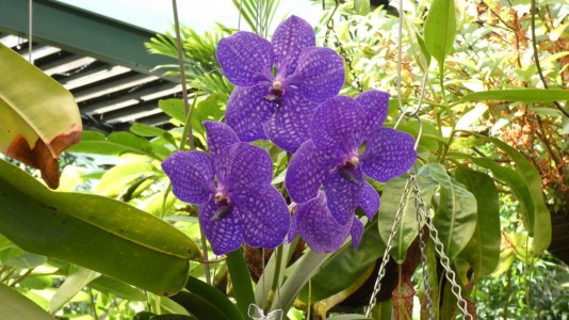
Work out how long the purple petal at (291, 121) is. Report lengths in inches. Answer: That's around 1.6 inches.
Can I get the width of the orchid flower cluster, in inches? Answer: Approximately 6.3 inches.
What's the 3D distance the purple petal at (291, 121) to the orchid flower cluster at (298, 129), in inches? Answer: About 0.3 inches, straight-line.
